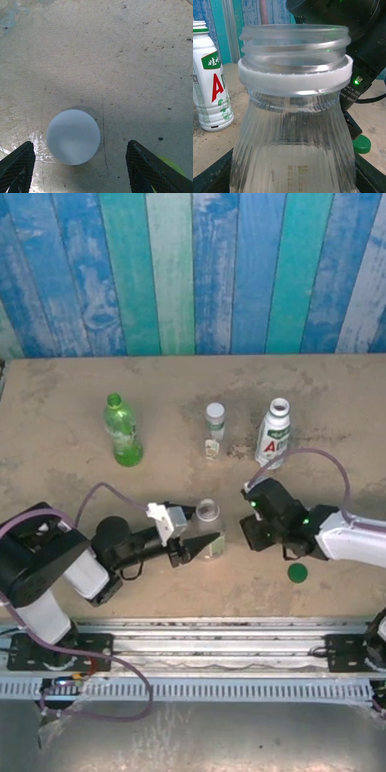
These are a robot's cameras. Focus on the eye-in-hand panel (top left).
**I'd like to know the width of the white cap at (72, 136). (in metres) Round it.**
0.04

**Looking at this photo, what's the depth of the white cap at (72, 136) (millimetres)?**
112

